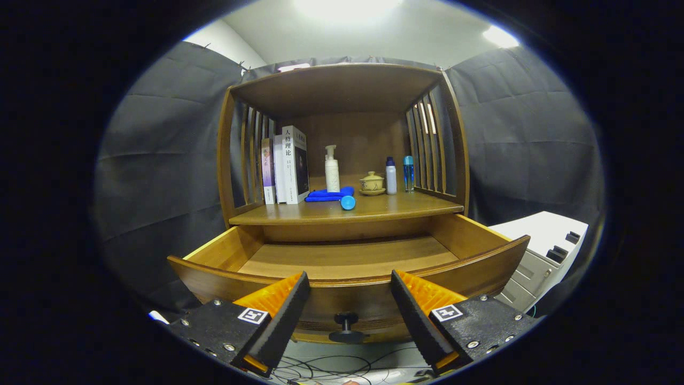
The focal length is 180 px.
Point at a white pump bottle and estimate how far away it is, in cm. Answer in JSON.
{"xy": [331, 162], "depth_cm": 54.9}
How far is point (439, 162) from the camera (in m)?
0.405
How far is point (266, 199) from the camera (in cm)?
52.1
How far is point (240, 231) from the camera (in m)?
0.342
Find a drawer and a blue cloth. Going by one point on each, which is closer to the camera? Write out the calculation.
Drawer: pixel (452, 252), depth ≈ 31.7 cm
Blue cloth: pixel (319, 195), depth ≈ 52.8 cm
Comparison: 31.7 < 52.8
Closer to the camera: drawer
